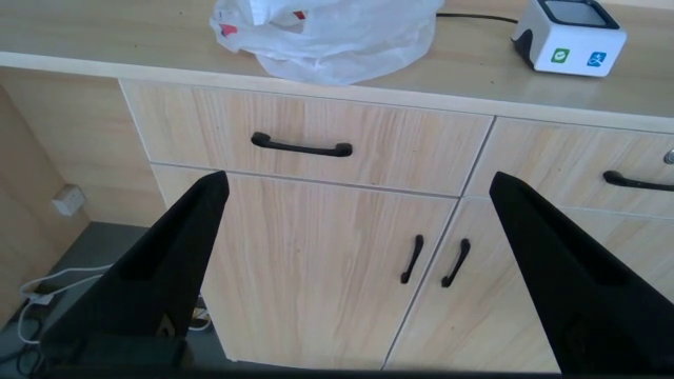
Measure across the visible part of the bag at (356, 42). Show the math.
Physical span ≈ 26.4 cm
Endpoints: (218, 42), (432, 42)
Apparent span = 432 - 218 = 214 px
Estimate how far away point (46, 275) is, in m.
1.252
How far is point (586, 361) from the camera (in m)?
0.081
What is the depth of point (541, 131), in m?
0.417
